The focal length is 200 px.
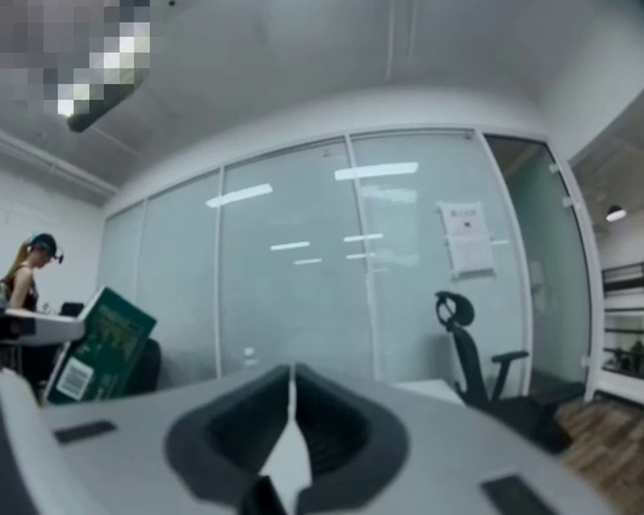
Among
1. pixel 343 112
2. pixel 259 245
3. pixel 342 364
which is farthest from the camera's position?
pixel 343 112

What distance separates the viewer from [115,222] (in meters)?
1.83

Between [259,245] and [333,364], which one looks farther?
[259,245]

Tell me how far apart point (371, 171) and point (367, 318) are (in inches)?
39.42

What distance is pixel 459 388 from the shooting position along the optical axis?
78.1 cm

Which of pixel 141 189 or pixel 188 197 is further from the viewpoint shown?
pixel 141 189

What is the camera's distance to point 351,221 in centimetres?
130.5

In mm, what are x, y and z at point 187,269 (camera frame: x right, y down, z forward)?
(-1131, 93, 1427)

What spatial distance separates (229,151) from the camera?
1.66 meters

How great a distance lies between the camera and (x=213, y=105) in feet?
6.21

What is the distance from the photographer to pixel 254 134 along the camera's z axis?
1656mm

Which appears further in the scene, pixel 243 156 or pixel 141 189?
pixel 141 189

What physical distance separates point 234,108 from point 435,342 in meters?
2.81

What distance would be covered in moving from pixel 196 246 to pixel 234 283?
527 millimetres

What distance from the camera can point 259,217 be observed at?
1.42 metres

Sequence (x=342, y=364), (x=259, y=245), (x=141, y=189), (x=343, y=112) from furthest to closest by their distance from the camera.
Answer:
(x=141, y=189) > (x=343, y=112) > (x=259, y=245) > (x=342, y=364)

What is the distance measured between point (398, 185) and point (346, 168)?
38.8 cm

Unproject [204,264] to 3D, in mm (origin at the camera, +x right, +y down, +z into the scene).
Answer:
(-940, 48, 1410)

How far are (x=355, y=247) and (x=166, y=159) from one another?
2.46m

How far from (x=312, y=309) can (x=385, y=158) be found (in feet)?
3.90

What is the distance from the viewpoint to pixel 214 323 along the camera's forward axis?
1286 millimetres

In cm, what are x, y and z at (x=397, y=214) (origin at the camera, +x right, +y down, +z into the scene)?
(49.4, -27.9, 127.3)

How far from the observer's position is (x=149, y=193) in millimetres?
1744
